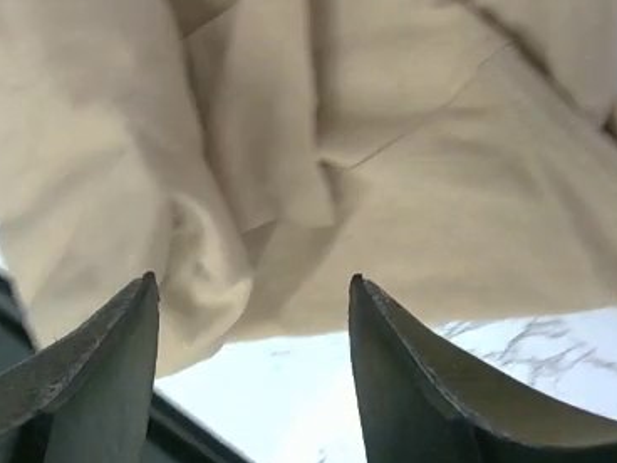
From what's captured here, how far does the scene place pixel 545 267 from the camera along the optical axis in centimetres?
23.9

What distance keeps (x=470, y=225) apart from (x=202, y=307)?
0.335 feet

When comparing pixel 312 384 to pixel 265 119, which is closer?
pixel 265 119

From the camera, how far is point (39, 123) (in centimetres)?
24.2

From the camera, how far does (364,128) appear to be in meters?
0.238

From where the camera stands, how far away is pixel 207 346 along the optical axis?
245 millimetres

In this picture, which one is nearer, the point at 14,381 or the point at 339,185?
the point at 14,381

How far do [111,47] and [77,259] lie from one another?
8.2cm

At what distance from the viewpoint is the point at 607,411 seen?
0.917 ft

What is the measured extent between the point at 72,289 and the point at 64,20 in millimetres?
103

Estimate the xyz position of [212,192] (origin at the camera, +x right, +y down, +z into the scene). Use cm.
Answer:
(-3.3, -1.4, 22.2)

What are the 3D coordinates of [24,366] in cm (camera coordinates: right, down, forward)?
(-4.2, 2.0, 9.5)

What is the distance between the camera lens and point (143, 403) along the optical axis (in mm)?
127

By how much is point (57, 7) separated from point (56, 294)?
11.3 cm

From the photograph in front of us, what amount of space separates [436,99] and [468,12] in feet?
0.105

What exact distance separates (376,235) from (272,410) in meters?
0.124

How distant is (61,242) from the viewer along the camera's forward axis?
9.98 inches

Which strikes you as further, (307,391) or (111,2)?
(307,391)

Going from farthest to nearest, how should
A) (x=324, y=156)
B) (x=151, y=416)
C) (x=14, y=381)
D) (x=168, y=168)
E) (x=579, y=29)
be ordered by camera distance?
(x=151, y=416) > (x=324, y=156) > (x=168, y=168) > (x=579, y=29) > (x=14, y=381)

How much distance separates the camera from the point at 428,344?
10.6cm

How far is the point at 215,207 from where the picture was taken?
8.65 inches

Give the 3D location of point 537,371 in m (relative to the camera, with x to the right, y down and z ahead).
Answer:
(0.095, 0.058, 0.283)

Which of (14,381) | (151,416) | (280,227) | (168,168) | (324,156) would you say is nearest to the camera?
(14,381)
